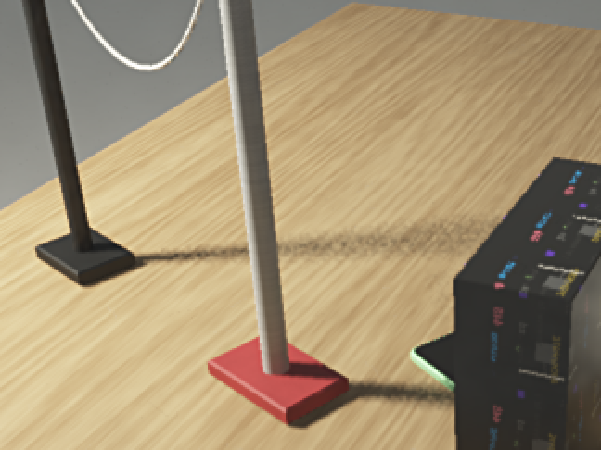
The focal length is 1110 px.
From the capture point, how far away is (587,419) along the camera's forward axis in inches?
23.74

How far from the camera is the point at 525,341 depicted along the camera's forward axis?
54.8 centimetres

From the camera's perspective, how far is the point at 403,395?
2.778 feet

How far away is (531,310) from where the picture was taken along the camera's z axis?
538 mm

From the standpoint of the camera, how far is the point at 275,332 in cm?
84.3

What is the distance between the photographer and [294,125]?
1363mm

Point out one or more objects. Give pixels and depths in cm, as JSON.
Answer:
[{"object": "box", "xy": [546, 382], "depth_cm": 55.2}]
